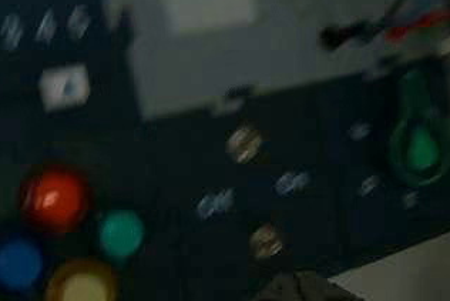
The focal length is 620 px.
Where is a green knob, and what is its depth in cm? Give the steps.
Pixel: (123, 230)
Edges: (121, 210), (121, 260)
Apparent size = 260 - 210 = 50 px
Physical size ≈ 2.3 cm
Distance from the camera = focal length * physical size / apparent size = 620 * 2.3 / 50 = 28.5 cm
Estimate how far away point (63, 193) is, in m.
0.273
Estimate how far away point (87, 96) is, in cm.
28.6
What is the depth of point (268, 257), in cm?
33.1
